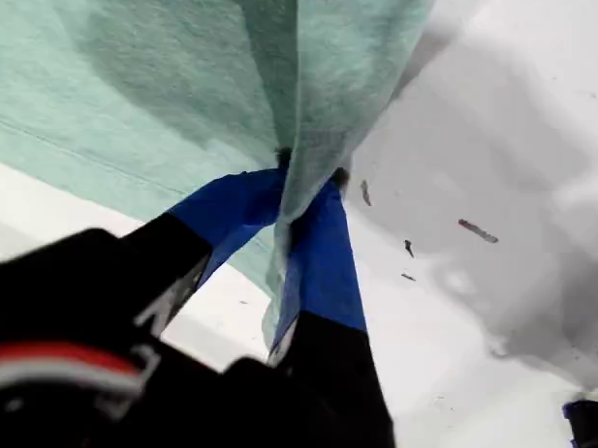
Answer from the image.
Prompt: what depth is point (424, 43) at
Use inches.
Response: ~5.2 in

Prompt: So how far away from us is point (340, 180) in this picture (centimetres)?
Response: ~16.7 cm

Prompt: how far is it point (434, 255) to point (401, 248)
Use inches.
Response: ~0.5 in

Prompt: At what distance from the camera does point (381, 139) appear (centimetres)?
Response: ~15.3 cm

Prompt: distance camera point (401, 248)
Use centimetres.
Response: ~18.1 cm

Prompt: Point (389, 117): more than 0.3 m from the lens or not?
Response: Nope

